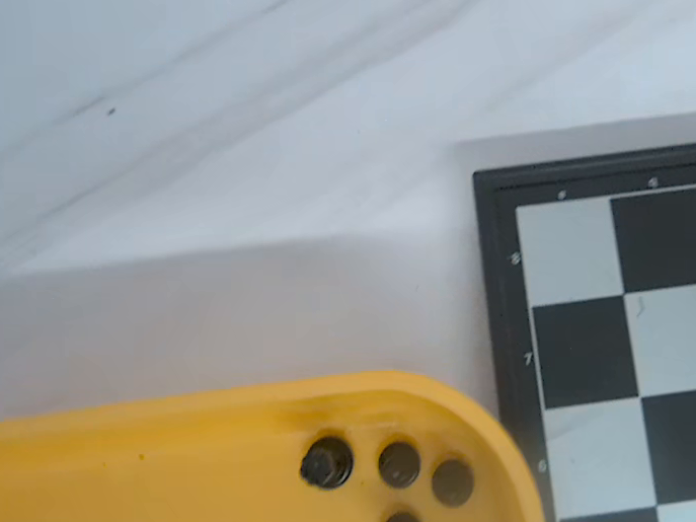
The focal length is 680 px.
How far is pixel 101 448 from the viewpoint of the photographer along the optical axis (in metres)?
0.279

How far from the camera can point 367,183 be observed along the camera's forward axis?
287 mm

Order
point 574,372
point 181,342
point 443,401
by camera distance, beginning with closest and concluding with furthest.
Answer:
point 443,401 → point 574,372 → point 181,342

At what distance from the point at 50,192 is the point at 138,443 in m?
0.106

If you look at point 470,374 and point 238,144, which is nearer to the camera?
point 470,374

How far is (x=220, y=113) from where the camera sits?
0.304 meters

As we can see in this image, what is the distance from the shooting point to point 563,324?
0.798ft

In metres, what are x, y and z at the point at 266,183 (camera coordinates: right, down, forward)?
(-0.031, -0.031, 0.295)

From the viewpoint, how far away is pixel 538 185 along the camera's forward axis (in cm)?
25.2

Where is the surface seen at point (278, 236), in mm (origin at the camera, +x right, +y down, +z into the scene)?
(-26, -10, 290)

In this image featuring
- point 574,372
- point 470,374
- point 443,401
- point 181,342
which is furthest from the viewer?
point 181,342

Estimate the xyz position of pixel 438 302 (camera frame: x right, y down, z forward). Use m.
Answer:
(0.038, 0.015, 0.273)

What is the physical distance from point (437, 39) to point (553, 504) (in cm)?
18.3

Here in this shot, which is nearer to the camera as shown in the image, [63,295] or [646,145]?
[646,145]

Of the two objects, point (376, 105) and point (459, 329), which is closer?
point (459, 329)

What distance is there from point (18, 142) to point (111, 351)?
0.094 metres

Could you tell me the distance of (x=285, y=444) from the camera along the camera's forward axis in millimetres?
273

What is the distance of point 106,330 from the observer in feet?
0.978

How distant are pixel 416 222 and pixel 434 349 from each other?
0.160 feet

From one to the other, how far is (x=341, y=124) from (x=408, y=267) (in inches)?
2.53

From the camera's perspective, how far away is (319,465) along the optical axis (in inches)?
9.71

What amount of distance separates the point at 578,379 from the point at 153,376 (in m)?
0.166

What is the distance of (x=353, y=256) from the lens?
283 millimetres
